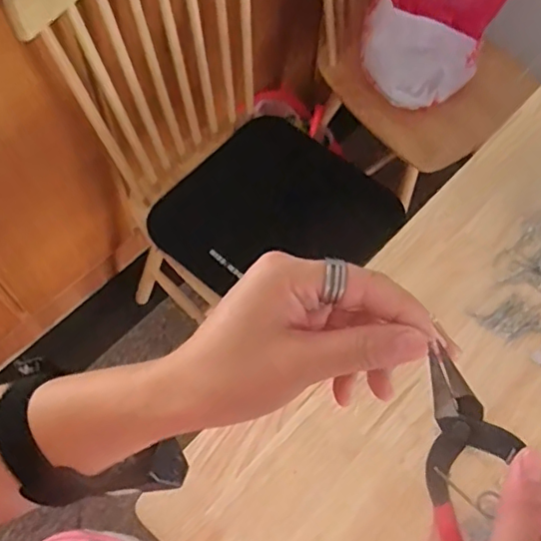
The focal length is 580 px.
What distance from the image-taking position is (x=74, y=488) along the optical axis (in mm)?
308

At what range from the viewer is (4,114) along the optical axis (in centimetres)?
89.8

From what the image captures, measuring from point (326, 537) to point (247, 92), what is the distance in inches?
33.98

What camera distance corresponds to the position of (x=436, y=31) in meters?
1.120

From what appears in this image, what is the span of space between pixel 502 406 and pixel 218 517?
13.02 inches

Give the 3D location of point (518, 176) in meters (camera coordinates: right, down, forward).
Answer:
(0.337, -0.127, 0.788)

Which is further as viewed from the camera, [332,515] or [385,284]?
[332,515]

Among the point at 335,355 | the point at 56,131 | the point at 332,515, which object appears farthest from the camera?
the point at 56,131

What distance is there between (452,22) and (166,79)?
1.919 feet

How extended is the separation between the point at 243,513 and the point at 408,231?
0.400m

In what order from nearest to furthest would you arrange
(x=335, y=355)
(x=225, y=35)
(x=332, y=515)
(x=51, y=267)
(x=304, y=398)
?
(x=335, y=355)
(x=332, y=515)
(x=304, y=398)
(x=225, y=35)
(x=51, y=267)

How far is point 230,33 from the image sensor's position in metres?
1.077

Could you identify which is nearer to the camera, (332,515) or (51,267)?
(332,515)

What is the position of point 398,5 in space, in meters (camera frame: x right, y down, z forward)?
(0.242, -0.496, 1.125)

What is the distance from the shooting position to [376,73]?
115.2cm

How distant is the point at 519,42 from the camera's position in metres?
1.301

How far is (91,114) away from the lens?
0.967 meters

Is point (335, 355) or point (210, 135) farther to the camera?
point (210, 135)

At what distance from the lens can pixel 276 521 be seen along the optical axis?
561mm

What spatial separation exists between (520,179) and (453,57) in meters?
0.463

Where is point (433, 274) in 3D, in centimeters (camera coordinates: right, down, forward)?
(20.2, 0.6, 71.1)

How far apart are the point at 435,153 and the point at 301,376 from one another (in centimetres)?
104.0

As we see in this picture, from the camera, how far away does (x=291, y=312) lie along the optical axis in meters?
0.245
